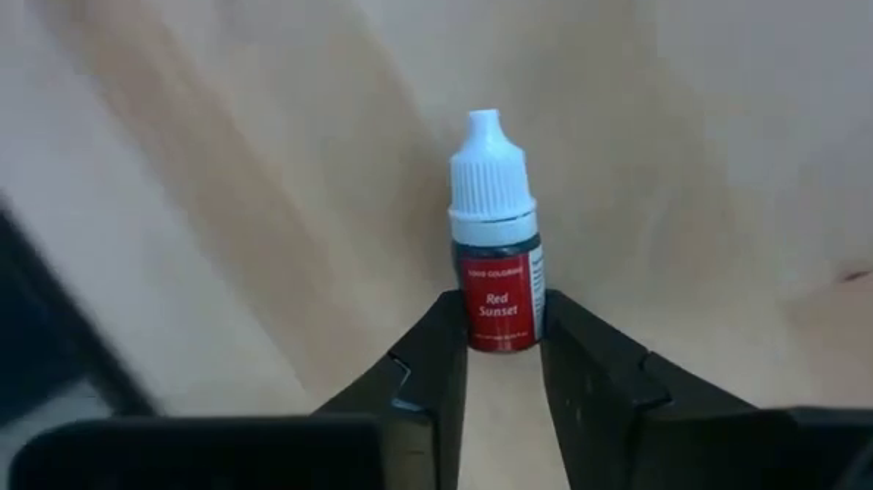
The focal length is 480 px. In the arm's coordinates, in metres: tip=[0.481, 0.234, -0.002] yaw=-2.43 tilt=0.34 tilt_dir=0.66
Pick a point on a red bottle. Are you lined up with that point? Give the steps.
Red bottle: pixel (496, 263)
Spot straight below the gripper: (512, 319)
Error right in the picture ≈ 0.001 m
Error up in the picture ≈ 0.019 m
Picture right, in the arm's axes = (cos(yaw), sin(yaw)) = (cos(-2.43), sin(-2.43)) = (-0.757, -0.653)
Picture up, in the arm's axes = (-sin(yaw), cos(yaw)) = (0.653, -0.757)
Move = error right × picture right + error up × picture up = 0.001 × (-0.757, -0.653) + 0.019 × (0.653, -0.757) = (0.012, -0.015) m
Target = tip + move = (0.481, 0.234) + (0.012, -0.015) = (0.493, 0.219) m
Distance to move = √(0.012² + (-0.015)²) = 0.019 m
Lined up (within 0.02 m)? 0.019 < 0.02, so yes
